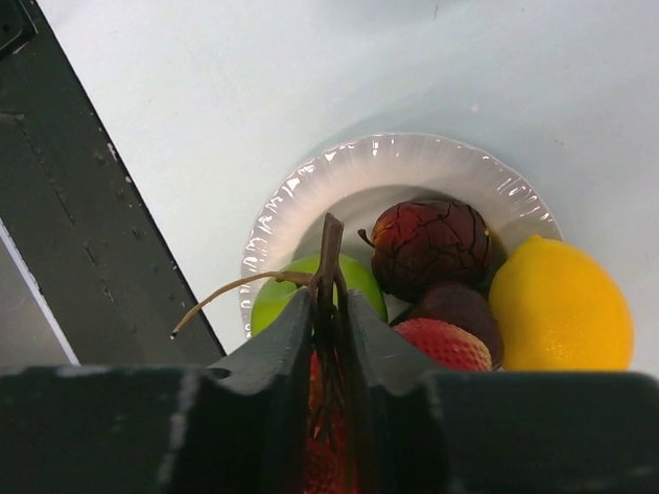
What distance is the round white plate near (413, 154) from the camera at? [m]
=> Approximately 0.250 m.
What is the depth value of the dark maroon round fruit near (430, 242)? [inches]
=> Approximately 8.7 in.
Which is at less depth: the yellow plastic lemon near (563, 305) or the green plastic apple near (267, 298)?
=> The yellow plastic lemon.
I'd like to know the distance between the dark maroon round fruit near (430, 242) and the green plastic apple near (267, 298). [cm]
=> Approximately 9.5 cm.
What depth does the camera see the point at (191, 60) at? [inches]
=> Approximately 12.0 in.
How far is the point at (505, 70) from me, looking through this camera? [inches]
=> Approximately 10.6 in.
